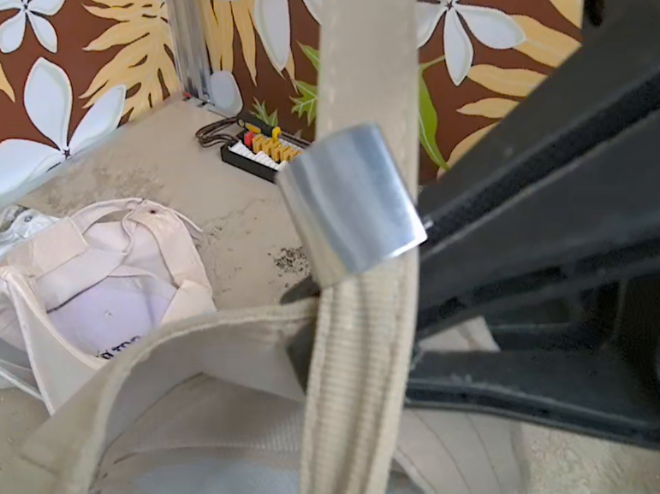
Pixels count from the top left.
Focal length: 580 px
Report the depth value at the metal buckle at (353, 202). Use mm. 88 millimeters
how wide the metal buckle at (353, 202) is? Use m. 0.018 meters
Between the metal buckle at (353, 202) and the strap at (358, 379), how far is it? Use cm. 2.5 centimeters
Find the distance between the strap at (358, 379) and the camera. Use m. 0.087 meters
